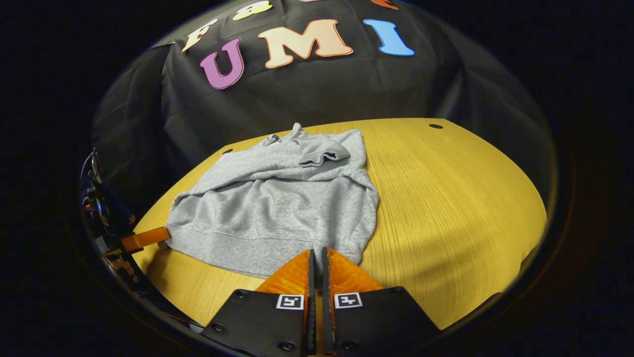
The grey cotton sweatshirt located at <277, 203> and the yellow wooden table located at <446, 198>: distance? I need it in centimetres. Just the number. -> 26.1
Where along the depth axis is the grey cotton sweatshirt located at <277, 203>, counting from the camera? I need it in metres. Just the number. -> 0.232
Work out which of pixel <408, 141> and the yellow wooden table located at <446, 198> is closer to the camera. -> yellow wooden table located at <446, 198>
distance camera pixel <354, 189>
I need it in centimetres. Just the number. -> 23.5
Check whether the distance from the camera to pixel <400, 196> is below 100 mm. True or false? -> false
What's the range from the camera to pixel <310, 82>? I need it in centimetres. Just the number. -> 52.6
